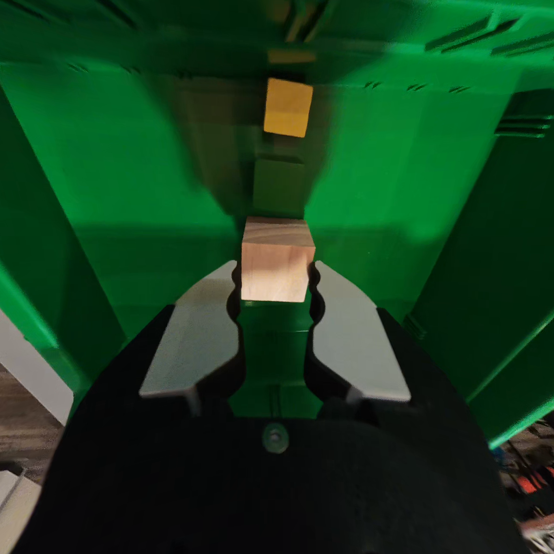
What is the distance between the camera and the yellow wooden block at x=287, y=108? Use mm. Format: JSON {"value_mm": 105}
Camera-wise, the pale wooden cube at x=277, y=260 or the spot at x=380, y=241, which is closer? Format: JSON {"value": "pale wooden cube at x=277, y=260"}
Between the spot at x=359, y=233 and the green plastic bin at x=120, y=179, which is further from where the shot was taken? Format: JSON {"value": "spot at x=359, y=233"}
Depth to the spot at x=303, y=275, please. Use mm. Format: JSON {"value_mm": 134}
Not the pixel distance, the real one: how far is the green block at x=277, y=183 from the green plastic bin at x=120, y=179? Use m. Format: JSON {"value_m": 0.093}
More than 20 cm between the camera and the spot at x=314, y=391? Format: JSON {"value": false}
